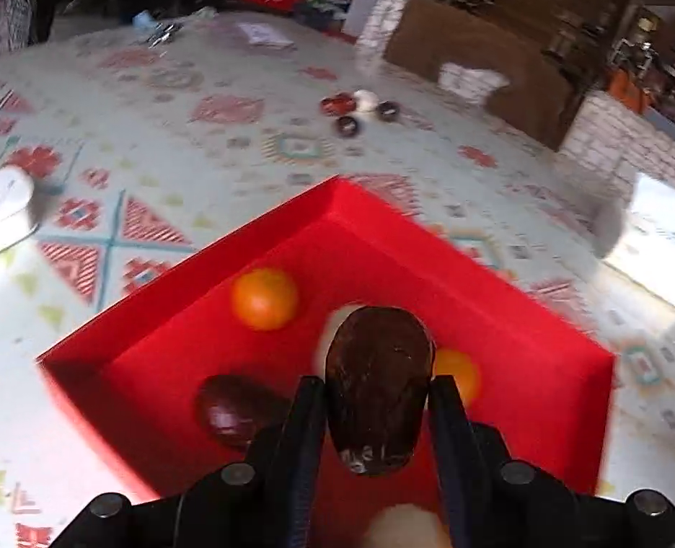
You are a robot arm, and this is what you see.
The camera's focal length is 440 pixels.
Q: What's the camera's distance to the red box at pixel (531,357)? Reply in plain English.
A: I'd say 276 mm.
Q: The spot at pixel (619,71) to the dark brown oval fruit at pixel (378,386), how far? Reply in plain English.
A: 2732 mm or so.
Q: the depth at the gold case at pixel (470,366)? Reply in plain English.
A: No gold case in view, so I can't say.
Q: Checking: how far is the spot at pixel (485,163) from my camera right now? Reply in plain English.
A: Its depth is about 509 mm.
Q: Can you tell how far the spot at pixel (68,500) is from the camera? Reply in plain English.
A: The camera is 142 mm from the spot at pixel (68,500).
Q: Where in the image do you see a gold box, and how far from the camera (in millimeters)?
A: No gold box in view, so I can't say.
